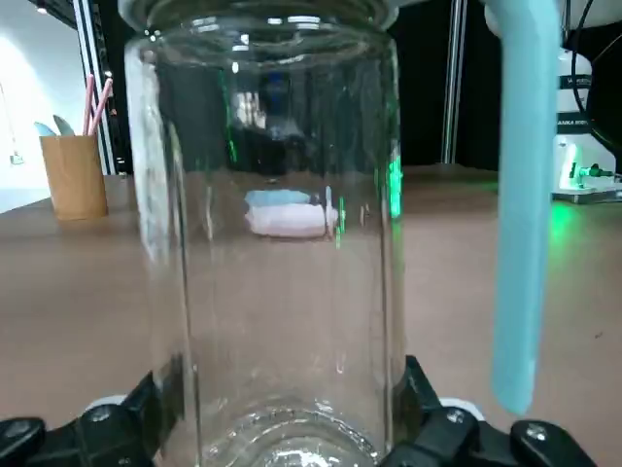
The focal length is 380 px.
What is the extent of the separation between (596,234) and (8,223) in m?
0.843

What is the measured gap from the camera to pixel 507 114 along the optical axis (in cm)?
8.4

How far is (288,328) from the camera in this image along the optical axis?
0.383 ft

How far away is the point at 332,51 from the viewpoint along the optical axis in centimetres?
9.8

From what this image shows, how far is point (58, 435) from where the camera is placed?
0.098 metres

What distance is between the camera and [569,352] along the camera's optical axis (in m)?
0.223

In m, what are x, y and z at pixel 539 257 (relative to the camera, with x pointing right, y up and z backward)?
(0.051, -0.004, -0.084)

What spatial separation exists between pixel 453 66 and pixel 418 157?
31.2 centimetres

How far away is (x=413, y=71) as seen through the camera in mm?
1248

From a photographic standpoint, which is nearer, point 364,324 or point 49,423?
point 364,324

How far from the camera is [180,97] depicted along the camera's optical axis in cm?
9.5

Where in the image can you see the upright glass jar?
[273,243]

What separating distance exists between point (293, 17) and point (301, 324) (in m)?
0.085

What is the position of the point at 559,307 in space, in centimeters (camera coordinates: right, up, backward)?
(18.4, -5.2, -27.9)

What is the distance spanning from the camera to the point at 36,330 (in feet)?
0.866

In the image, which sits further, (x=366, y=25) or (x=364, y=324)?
(x=364, y=324)

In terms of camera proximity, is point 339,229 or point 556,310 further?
point 556,310

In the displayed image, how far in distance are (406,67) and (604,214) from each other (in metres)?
0.875
